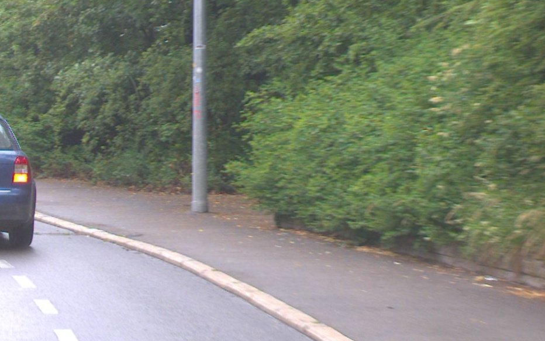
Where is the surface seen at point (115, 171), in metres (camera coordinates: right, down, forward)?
(-2.82, 0.03, 35.97)

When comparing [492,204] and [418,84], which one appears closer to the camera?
[492,204]

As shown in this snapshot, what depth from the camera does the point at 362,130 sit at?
1913 cm

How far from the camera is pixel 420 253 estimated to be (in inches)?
740

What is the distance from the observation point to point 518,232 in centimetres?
1565

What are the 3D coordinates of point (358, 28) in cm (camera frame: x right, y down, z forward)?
(95, -155, 2201)

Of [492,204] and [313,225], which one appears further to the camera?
[313,225]

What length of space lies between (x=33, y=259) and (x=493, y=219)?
4.91 meters

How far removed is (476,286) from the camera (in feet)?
52.0

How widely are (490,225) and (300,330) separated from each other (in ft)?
12.1

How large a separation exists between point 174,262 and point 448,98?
123 inches

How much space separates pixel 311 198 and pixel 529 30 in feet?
24.8

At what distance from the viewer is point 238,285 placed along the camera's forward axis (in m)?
15.9

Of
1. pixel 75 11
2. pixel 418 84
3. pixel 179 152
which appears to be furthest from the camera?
pixel 75 11

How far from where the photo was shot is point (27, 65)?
40619mm

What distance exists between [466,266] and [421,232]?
31.6 inches

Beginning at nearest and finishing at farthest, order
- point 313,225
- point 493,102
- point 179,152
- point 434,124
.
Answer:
point 493,102
point 434,124
point 313,225
point 179,152

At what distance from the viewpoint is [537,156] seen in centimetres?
1557

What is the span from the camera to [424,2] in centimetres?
2247

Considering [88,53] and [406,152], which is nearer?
[406,152]

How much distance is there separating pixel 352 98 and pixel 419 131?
2.73 m

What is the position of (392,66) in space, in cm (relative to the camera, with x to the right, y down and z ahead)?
(128, -110, 2144)

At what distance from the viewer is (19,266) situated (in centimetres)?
1821
